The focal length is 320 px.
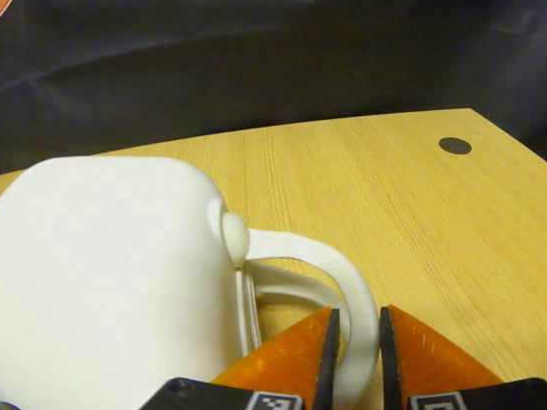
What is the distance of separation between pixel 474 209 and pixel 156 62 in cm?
48.5

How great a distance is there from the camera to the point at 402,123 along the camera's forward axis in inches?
18.79

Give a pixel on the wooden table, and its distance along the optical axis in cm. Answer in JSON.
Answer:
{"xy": [519, 254], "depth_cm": 24.2}

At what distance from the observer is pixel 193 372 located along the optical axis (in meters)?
0.117

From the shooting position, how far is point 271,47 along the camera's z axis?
411mm

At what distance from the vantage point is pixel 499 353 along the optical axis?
174 millimetres

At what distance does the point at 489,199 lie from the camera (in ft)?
1.021

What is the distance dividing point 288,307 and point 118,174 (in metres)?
0.161

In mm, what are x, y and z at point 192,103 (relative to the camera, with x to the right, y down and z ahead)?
(-136, -172, 467)

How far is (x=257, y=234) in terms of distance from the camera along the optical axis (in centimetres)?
17.1

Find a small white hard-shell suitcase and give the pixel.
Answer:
(92, 284)

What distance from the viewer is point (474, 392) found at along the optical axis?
5.9cm

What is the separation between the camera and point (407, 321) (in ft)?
0.399

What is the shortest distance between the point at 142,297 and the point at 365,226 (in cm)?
23.0

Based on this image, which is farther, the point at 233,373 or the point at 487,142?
the point at 487,142

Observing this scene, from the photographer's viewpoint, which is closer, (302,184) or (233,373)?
(233,373)

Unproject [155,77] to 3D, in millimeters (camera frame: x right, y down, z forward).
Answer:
(-193, -206, 426)

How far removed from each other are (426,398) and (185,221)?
136 mm

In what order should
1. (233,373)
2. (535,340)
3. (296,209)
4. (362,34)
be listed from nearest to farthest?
1. (233,373)
2. (535,340)
3. (296,209)
4. (362,34)
